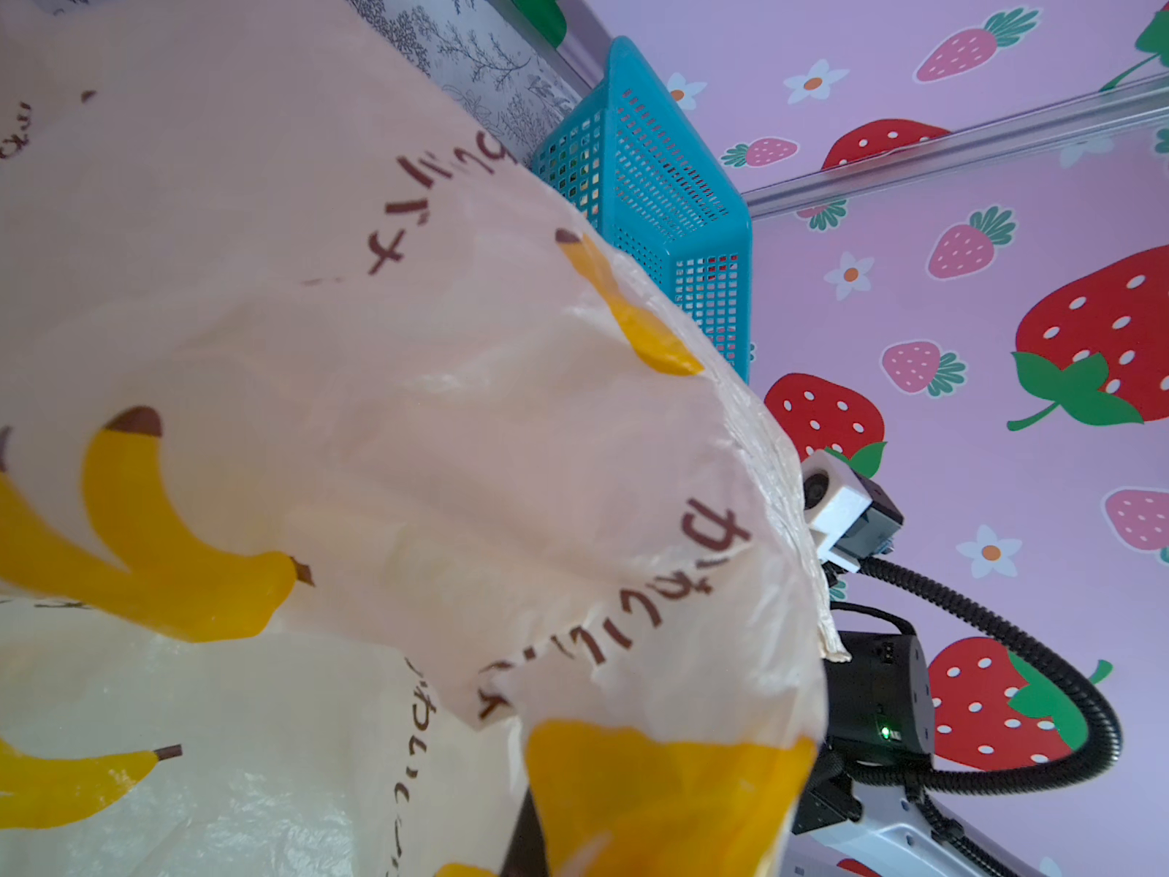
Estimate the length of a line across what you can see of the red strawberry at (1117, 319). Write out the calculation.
Real size ≈ 17.2 cm
Opposite edges: (1114, 263), (1123, 422)
Apparent size = √((1123 - 1114)² + (422 - 263)²) = 159 px
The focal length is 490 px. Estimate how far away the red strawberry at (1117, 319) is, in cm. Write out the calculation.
Distance = focal length · real size / apparent size = 490 · 17.2 / 159 = 53.0 cm
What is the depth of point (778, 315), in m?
0.775
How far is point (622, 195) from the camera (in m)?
0.534
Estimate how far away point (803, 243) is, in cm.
75.3
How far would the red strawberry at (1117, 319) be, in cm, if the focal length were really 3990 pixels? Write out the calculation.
Distance = focal length · real size / apparent size = 3990 · 17.2 / 159 = 431.6 cm
